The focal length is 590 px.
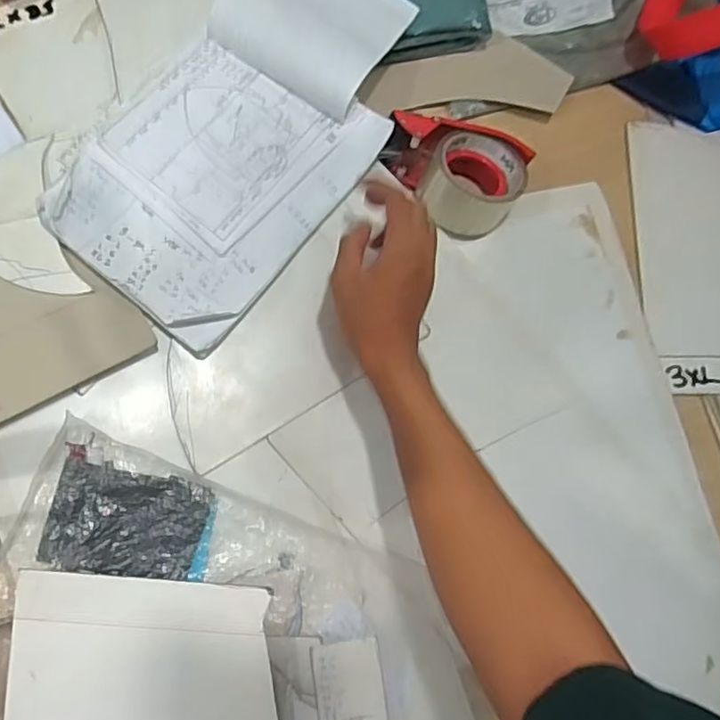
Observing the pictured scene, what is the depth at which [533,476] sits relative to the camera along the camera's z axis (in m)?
0.63

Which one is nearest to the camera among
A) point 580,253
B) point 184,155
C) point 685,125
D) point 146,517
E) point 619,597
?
point 146,517

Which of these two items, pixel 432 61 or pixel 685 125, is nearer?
pixel 432 61

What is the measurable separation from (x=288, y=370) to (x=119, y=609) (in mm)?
259

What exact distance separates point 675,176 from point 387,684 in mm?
621

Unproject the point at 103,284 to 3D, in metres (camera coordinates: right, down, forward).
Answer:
(-0.235, -0.068, 0.511)

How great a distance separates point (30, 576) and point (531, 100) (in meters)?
0.69

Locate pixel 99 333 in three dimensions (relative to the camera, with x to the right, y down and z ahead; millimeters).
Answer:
(-236, -23, 500)

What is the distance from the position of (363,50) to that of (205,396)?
14.80 inches

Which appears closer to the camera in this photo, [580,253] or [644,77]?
[580,253]

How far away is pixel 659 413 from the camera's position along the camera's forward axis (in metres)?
0.68

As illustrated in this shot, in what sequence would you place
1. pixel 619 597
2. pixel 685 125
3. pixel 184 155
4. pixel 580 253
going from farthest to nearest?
pixel 685 125
pixel 580 253
pixel 619 597
pixel 184 155

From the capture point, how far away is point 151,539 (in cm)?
46.6

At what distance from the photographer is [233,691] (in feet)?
1.50

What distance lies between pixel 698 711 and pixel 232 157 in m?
0.54

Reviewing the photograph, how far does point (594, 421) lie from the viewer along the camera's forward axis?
64.9cm

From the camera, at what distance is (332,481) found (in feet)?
1.83

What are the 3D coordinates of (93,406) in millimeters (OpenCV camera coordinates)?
(-242, 43, 496)

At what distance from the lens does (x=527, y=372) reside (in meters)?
0.63

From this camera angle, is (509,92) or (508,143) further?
(509,92)

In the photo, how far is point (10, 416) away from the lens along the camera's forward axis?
461 millimetres

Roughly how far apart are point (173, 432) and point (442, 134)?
1.285ft

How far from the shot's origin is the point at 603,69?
752 millimetres
